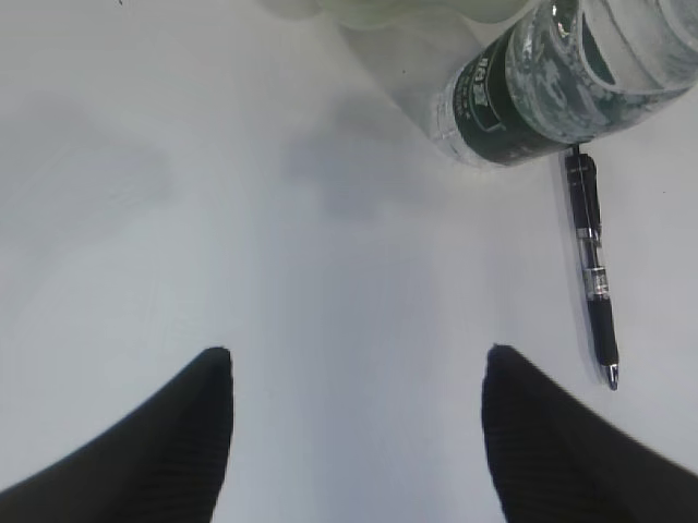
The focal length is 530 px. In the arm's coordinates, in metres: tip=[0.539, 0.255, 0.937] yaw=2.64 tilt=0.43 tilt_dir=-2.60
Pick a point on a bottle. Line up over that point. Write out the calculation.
Bottle: at (582, 70)
Where the gripper would land: (284, 304)
Gap right in the image ~ 0.088 m
Gap up in the image ~ 0.091 m
Image right, in the arm's axes = (cos(yaw), sin(yaw)) = (cos(2.64), sin(2.64)) = (-0.877, 0.481)
Image up, in the arm's axes = (-sin(yaw), cos(yaw)) = (-0.481, -0.877)
Move = gap right * image right + gap up * image up = 0.088 * (-0.877, 0.481) + 0.091 * (-0.481, -0.877) = (-0.121, -0.037) m
Target = tip + move = (0.539, 0.255) + (-0.121, -0.037) = (0.418, 0.218) m
Distance to move = sqrt((-0.121)**2 + (-0.037)**2) = 0.127 m
Lined up already (within 0.02 m)? 0.127 >= 0.02, so no
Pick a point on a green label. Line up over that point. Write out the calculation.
Green label: at (491, 124)
Where the gripper would land: (284, 304)
Gap right in the image ~ 0.086 m
Gap up in the image ~ 0.086 m
Image right, in the arm's axes = (cos(yaw), sin(yaw)) = (cos(2.64), sin(2.64)) = (-0.877, 0.481)
Image up, in the arm's axes = (-sin(yaw), cos(yaw)) = (-0.481, -0.877)
Move = gap right * image right + gap up * image up = 0.086 * (-0.877, 0.481) + 0.086 * (-0.481, -0.877) = (-0.117, -0.034) m
Target = tip + move = (0.539, 0.255) + (-0.117, -0.034) = (0.422, 0.221) m
Distance to move = sqrt((-0.117)**2 + (-0.034)**2) = 0.122 m
Lined up already (within 0.02 m)? 0.122 >= 0.02, so no
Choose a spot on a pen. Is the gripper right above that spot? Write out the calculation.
Pen: at (580, 166)
Where the gripper would land: (284, 304)
Gap right in the image ~ 0.167 m
Gap up in the image ~ 0.077 m
Image right, in the arm's axes = (cos(yaw), sin(yaw)) = (cos(2.64), sin(2.64)) = (-0.877, 0.481)
Image up, in the arm's axes = (-sin(yaw), cos(yaw)) = (-0.481, -0.877)
Move = gap right * image right + gap up * image up = 0.167 * (-0.877, 0.481) + 0.077 * (-0.481, -0.877) = (-0.183, 0.013) m
Target = tip + move = (0.539, 0.255) + (-0.183, 0.013) = (0.356, 0.268) m
Distance to move = sqrt((-0.183)**2 + 0.013**2) = 0.183 m
Lined up (within 0.02 m)? 0.183 >= 0.02, so no
